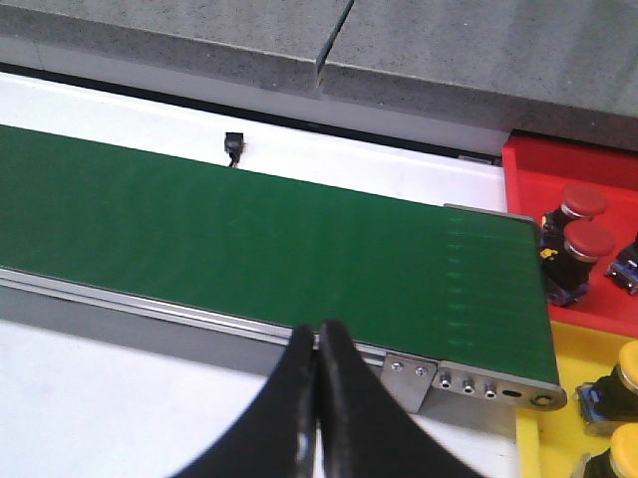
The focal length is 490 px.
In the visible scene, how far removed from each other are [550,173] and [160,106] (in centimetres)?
47.4

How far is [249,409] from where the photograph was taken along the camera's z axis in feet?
0.257

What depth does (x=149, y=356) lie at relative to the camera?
1.253 ft

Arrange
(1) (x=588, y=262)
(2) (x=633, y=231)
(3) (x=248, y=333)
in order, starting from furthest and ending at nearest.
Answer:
(2) (x=633, y=231) > (1) (x=588, y=262) > (3) (x=248, y=333)

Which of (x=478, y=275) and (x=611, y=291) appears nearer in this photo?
(x=478, y=275)

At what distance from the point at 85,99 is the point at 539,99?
0.527 metres

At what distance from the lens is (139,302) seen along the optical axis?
33.7 cm

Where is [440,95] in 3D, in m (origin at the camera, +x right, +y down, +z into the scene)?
(0.133, -0.142, 0.528)

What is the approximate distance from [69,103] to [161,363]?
1.283 ft

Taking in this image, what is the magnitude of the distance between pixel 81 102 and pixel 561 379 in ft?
1.959

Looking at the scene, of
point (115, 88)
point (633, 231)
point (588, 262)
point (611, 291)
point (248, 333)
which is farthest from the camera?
point (115, 88)

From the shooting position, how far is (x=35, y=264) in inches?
13.71

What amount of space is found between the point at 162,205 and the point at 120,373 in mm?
132

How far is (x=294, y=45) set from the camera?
0.550m

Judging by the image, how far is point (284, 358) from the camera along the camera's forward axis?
95mm

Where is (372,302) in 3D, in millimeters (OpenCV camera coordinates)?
(40, 52, 344)

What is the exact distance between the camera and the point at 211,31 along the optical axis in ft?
1.832

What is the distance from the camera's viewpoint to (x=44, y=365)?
370 millimetres

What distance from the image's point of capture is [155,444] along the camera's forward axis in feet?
1.104

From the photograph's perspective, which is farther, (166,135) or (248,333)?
(166,135)

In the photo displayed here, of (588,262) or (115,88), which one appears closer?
(588,262)

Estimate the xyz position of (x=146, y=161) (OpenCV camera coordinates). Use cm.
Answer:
(-14.9, -5.8, 43.2)

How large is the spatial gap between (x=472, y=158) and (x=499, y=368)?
328 mm
